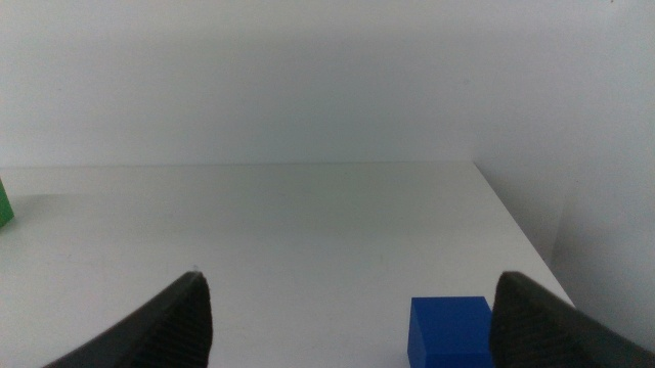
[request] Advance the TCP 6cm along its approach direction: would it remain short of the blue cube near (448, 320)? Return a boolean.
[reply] True
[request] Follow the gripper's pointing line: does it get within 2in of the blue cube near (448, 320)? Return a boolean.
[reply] False
